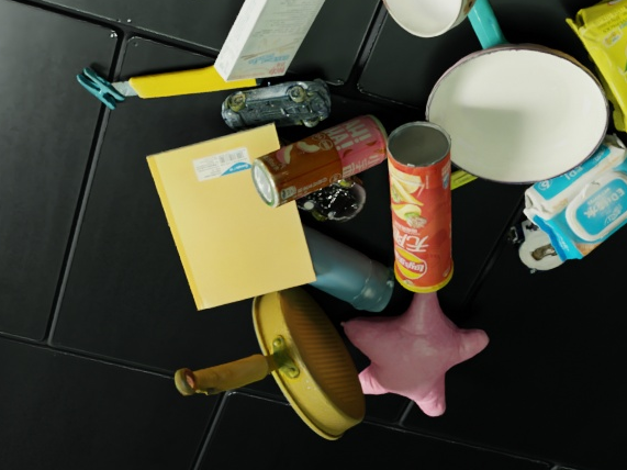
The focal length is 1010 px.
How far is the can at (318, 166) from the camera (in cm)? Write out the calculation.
Edges: (255, 187), (386, 133)
True span across the line of sight ≈ 15.4 cm
Span in pixels = √((386 - 255)² + (187 - 133)²) = 142 px
Distance = focal length × true span / span in pixels = 1010 × 15.4 / 142 = 109.5 cm
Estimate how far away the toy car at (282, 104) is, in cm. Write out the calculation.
Edges: (221, 112), (331, 101)
True span across the line of sight ≈ 12.0 cm
Span in pixels = √((331 - 221)² + (112 - 101)²) = 111 px
Distance = focal length × true span / span in pixels = 1010 × 12.0 / 111 = 109.2 cm
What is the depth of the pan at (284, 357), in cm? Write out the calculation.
Edges: (173, 377), (359, 378)
True span across the line of sight ≈ 21.2 cm
Span in pixels = √((359 - 173)² + (378 - 377)²) = 186 px
Distance = focal length × true span / span in pixels = 1010 × 21.2 / 186 = 115.1 cm
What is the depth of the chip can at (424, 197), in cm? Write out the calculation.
Edges: (416, 121), (426, 292)
True span across the line of sight ≈ 19.5 cm
Span in pixels = √((426 - 416)² + (292 - 121)²) = 171 px
Distance = focal length × true span / span in pixels = 1010 × 19.5 / 171 = 115.2 cm
